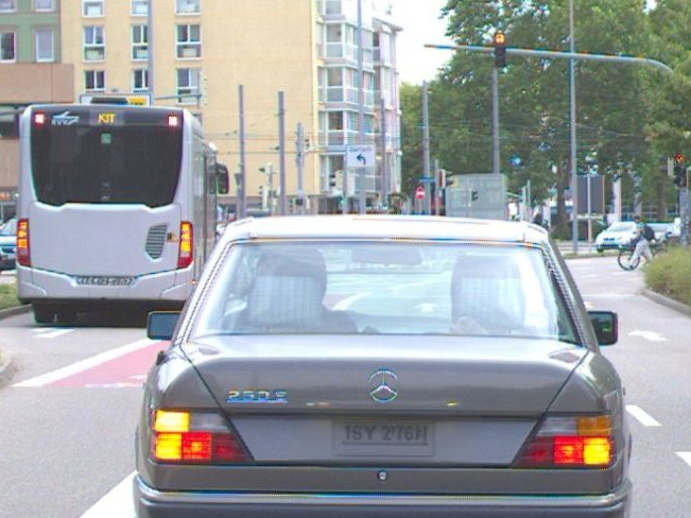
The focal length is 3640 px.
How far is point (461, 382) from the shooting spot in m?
11.2

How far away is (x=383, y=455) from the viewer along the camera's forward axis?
37.0 feet

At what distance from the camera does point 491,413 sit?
36.9 ft

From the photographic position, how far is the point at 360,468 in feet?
37.0

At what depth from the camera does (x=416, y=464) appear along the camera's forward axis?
11.2 m
